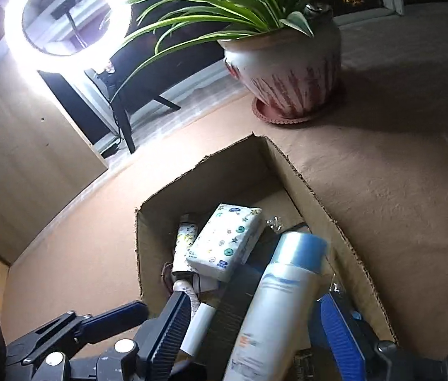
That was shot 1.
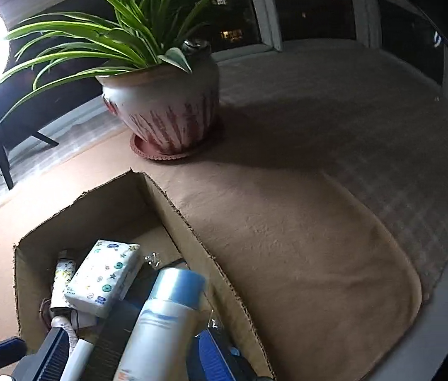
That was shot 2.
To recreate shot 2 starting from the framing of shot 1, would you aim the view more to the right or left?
right
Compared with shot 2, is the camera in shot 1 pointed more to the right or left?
left
